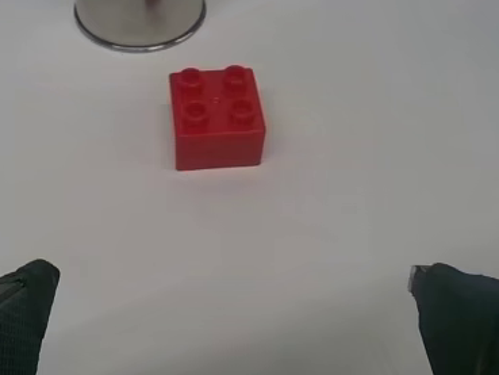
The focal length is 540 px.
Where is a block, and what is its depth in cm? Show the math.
Location: (219, 125)
Edge pixels: (215, 70), (222, 167)
Size in the image = sqrt((222 - 215)**2 + (167 - 70)**2) = 97 px
Real size ~ 3.5 cm
Depth = focal length * real size / size in the image = 540 * 3.5 / 97 = 19.5 cm
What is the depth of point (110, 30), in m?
0.226
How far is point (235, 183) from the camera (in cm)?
19.1
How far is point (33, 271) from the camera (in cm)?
9.6
